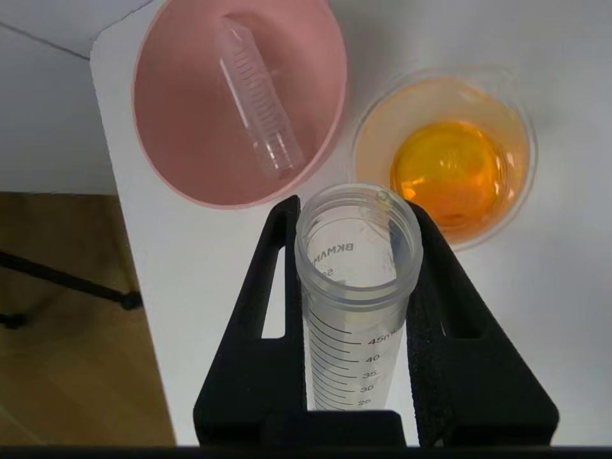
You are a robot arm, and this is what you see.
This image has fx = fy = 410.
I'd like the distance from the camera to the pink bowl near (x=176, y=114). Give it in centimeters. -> 30.1 centimeters
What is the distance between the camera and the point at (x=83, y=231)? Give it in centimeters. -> 141.8 centimeters
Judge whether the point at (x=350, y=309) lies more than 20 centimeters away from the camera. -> no
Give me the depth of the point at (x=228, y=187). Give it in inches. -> 11.5 inches
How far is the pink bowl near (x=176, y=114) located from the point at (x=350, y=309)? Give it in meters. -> 0.251 meters
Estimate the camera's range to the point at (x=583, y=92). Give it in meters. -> 0.248 meters
